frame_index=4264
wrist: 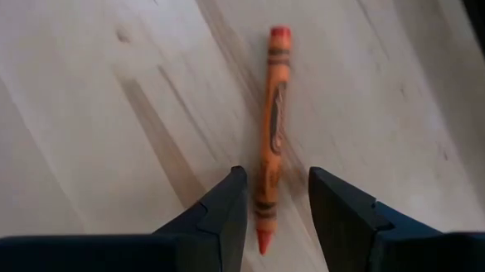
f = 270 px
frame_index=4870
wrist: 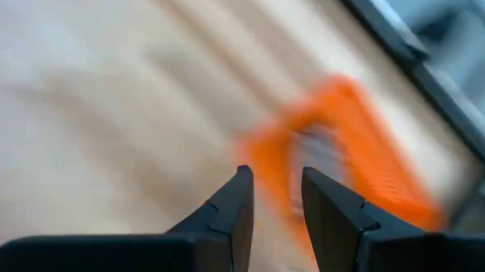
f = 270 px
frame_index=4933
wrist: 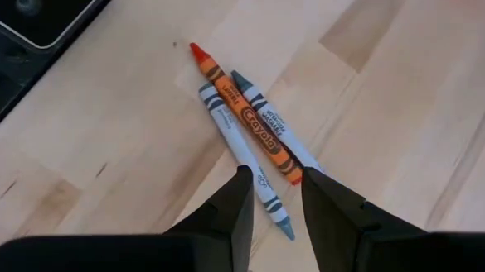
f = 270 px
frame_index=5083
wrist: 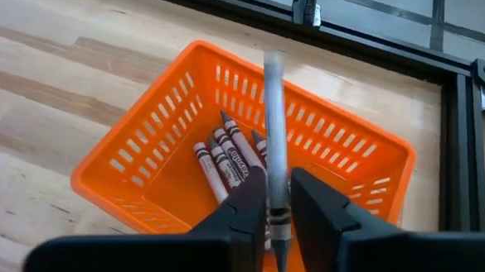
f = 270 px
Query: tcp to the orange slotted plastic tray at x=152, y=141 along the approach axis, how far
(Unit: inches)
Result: 2.5 in
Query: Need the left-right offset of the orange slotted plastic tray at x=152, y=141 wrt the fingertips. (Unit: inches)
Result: left 3.1 in
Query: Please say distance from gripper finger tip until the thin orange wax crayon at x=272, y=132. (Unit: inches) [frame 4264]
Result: 0.7 in
